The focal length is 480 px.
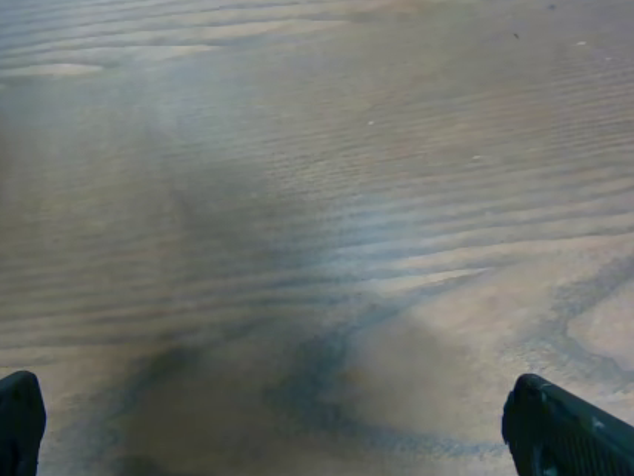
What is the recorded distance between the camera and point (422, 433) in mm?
197

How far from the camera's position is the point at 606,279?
0.761 feet

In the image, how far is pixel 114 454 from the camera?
0.185 metres

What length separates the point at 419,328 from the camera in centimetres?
21.7

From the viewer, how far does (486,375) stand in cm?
20.9

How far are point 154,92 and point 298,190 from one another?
0.356ft

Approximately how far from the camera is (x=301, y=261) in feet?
0.749

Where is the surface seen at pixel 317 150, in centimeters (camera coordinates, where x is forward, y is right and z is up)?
(25.9, 0.0, 4.7)

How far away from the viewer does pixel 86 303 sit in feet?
0.695

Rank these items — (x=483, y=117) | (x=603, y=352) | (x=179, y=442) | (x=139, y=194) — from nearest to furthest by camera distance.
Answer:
(x=179, y=442), (x=603, y=352), (x=139, y=194), (x=483, y=117)

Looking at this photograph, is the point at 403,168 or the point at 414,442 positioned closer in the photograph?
the point at 414,442

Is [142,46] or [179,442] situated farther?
[142,46]

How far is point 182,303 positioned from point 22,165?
12.4 cm

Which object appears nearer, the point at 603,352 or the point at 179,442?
the point at 179,442

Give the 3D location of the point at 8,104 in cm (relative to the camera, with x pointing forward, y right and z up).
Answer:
(26.5, -18.2, 7.9)

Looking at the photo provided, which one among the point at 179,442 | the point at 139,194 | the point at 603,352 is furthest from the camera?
the point at 139,194

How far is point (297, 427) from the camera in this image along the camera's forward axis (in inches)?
7.65

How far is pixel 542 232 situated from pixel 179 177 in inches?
7.18

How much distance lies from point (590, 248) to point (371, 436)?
0.451ft

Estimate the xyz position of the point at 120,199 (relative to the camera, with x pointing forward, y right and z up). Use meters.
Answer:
(0.238, -0.101, 0.020)

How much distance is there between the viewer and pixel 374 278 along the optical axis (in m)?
0.226

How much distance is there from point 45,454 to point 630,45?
0.380 meters

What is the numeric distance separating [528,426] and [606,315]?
15.8cm
